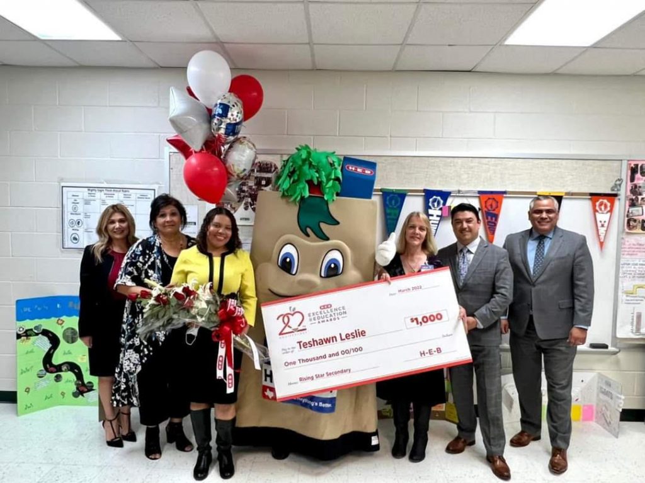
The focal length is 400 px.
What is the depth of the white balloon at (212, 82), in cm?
213.7
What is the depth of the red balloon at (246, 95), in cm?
229.3
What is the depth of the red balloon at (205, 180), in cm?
208.2
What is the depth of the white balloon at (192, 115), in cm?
209.2
